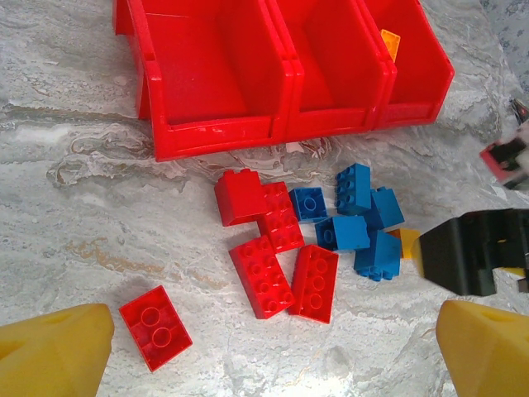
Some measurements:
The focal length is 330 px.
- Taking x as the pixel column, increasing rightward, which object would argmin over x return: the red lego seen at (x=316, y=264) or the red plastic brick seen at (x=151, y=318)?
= the red plastic brick
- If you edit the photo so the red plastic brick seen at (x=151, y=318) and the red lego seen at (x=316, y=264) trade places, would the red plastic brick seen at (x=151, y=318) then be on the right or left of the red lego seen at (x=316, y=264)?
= right
